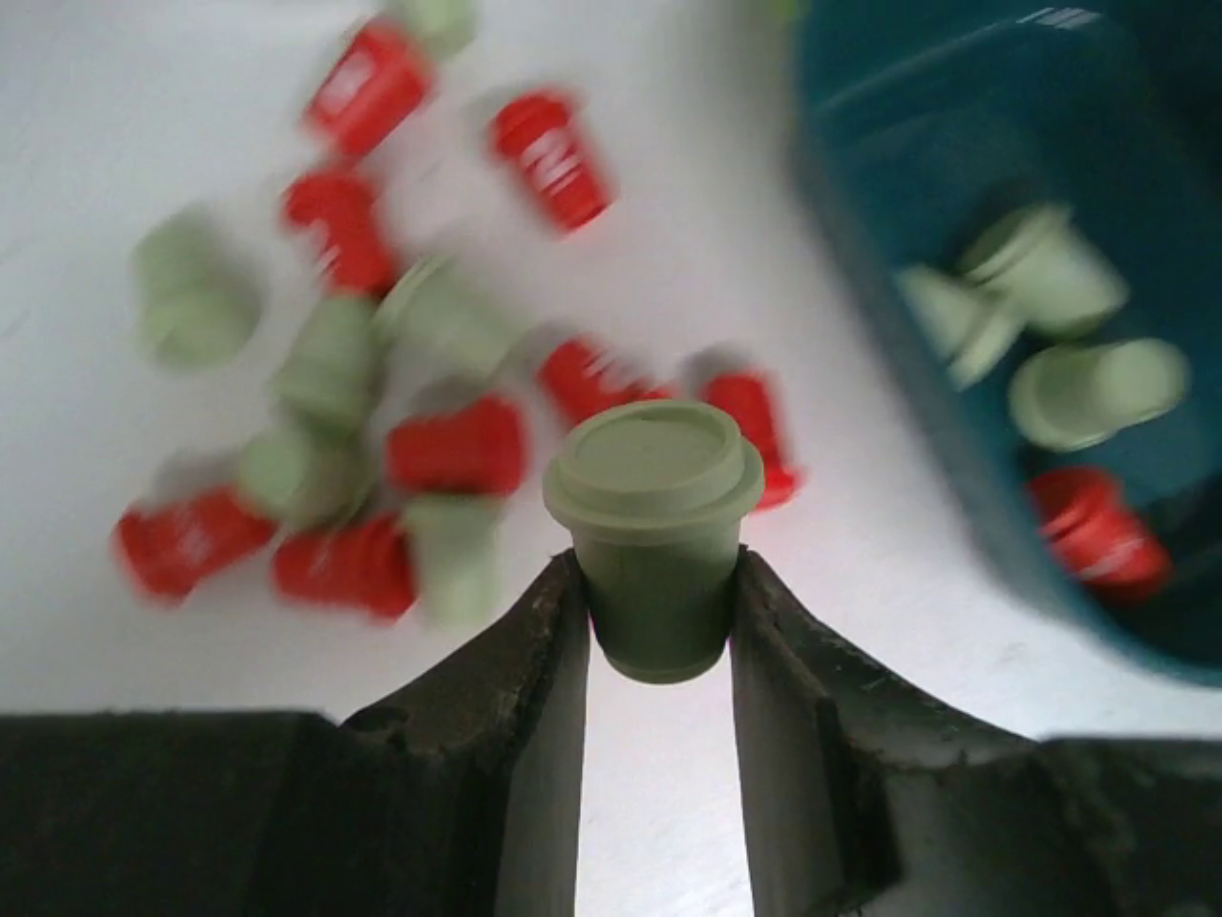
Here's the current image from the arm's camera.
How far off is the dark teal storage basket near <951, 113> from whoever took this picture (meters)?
The depth is 0.284 m.

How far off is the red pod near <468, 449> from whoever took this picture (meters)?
The depth is 0.244 m.

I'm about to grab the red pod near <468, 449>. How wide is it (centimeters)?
About 2.6 cm across.

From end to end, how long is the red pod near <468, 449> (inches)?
I'd guess 1.9 in.

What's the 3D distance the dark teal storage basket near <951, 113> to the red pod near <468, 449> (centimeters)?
Looks like 22.3 cm.

